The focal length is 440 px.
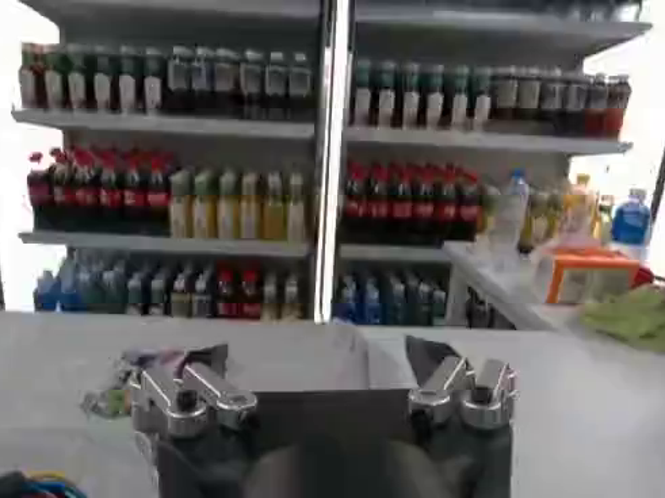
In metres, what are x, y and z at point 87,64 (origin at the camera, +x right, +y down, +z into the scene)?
(-0.716, -0.540, 1.250)

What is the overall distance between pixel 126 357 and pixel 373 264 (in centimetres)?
117.8

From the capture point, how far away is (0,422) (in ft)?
1.283

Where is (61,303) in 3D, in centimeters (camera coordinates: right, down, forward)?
(-84.8, 17.1, 132.7)

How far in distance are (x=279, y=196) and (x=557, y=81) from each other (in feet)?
2.993

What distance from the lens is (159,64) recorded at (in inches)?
49.72

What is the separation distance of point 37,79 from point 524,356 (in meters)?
1.429

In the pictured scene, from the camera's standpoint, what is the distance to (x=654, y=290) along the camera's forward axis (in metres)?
0.711

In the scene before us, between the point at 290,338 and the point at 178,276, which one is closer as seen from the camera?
the point at 290,338

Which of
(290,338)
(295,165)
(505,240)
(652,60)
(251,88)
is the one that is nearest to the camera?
(290,338)

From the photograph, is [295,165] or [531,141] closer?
[531,141]

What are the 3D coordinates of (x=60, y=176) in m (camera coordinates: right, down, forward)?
(-0.813, -0.216, 1.270)

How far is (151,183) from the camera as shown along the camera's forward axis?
1307 millimetres

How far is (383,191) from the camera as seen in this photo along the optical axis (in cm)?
138.6

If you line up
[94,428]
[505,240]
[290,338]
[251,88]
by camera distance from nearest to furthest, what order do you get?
[94,428], [290,338], [505,240], [251,88]

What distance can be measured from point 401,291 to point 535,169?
0.812 metres

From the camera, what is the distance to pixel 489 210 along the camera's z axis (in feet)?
4.680

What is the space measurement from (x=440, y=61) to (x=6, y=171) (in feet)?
6.048

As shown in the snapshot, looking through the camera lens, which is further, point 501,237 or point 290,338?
point 501,237

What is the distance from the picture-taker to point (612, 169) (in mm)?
1827

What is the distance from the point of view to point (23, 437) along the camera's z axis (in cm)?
37.5

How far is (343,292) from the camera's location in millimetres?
1423

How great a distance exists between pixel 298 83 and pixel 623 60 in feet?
4.614
